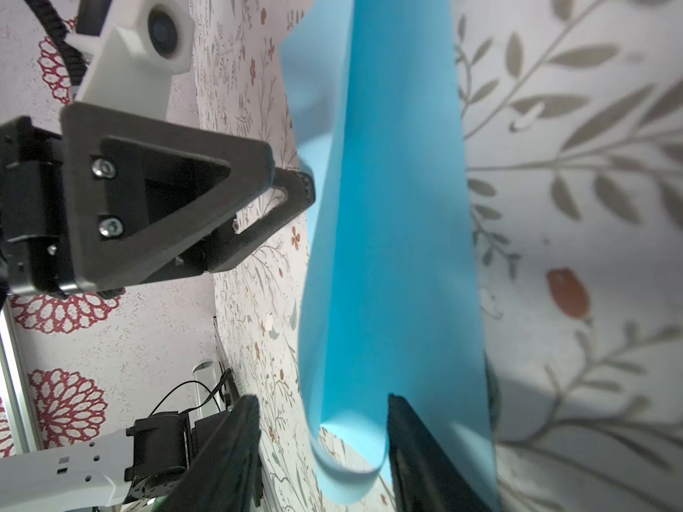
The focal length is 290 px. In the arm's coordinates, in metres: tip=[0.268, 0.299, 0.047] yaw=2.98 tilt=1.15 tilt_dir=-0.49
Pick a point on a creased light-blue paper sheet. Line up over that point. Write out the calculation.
Creased light-blue paper sheet: pixel (389, 313)
Where the gripper would land: (394, 385)
Offset right in the picture ≈ -0.004 m
Offset up in the picture ≈ 0.026 m
Picture right, in the arm's axes = (cos(yaw), sin(yaw)) = (cos(2.98), sin(2.98)) = (-0.987, 0.161)
Picture up, in the arm's axes = (-sin(yaw), cos(yaw)) = (-0.161, -0.987)
Move = offset right × picture right + offset up × picture up = -0.004 × (-0.987, 0.161) + 0.026 × (-0.161, -0.987) = (0.000, -0.026) m
Goal = tip + move = (0.268, 0.299) + (0.000, -0.026) = (0.268, 0.273) m
Length of the move = √(0.000² + (-0.026)²) = 0.026 m
Lined up before the move (within 0.02 m)? 0.026 ≥ 0.02, so no
